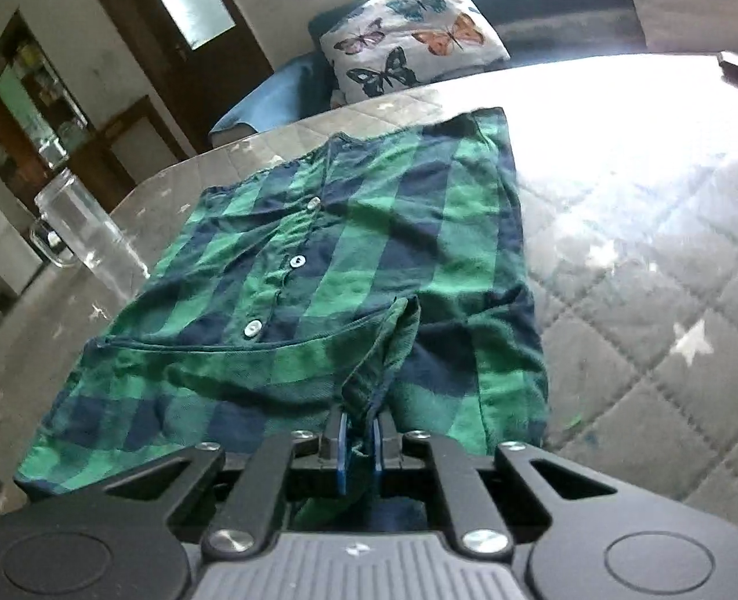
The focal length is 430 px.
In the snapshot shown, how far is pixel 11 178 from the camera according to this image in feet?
11.62

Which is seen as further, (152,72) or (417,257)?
(152,72)

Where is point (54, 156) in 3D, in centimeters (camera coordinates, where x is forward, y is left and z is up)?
(377.4, 357.5, 167.5)

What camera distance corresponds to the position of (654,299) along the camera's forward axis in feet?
0.59

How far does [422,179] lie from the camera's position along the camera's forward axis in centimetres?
33.0

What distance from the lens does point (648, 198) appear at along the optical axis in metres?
0.23

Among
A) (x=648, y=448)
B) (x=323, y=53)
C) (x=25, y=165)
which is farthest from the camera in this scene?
(x=25, y=165)

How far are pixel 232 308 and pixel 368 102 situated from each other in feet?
1.14

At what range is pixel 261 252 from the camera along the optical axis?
34.6cm

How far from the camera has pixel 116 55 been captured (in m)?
2.13

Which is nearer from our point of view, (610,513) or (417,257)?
(610,513)

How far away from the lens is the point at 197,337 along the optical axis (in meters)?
0.30

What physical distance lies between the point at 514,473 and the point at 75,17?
332.7cm

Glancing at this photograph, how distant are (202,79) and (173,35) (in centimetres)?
39.2

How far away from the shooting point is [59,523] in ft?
0.16

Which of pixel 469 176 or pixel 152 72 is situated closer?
pixel 469 176

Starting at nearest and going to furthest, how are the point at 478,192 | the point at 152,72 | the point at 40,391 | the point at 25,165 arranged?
the point at 478,192 < the point at 40,391 < the point at 152,72 < the point at 25,165

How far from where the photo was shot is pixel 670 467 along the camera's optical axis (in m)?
0.13

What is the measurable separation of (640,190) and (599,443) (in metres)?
0.17

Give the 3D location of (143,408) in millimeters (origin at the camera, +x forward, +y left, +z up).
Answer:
(257, 153, -72)

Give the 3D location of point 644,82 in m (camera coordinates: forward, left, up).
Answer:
(0.322, -0.273, 0.216)

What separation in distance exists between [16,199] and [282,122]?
4.41 metres

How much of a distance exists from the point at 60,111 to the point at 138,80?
1.24 metres
